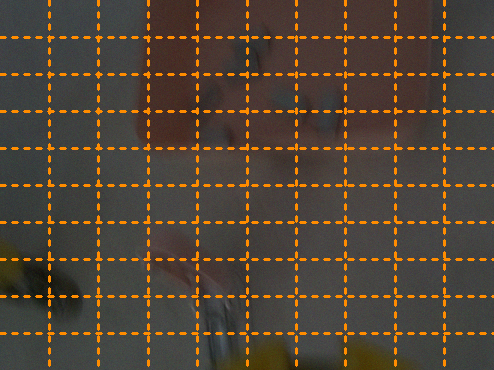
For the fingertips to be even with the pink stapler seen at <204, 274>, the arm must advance twelve centimetres.
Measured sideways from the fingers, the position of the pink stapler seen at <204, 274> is six centimetres to the left.
